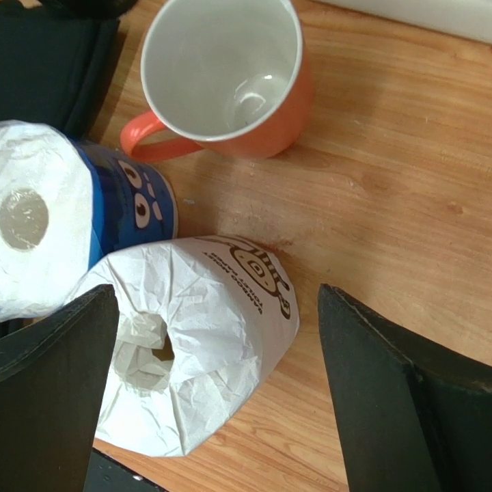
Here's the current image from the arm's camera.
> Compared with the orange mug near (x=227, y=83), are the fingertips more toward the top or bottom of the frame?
bottom
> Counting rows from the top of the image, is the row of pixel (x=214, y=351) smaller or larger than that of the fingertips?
larger
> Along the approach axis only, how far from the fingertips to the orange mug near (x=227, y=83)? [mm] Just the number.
186
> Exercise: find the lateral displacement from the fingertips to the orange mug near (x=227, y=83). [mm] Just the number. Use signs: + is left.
-7
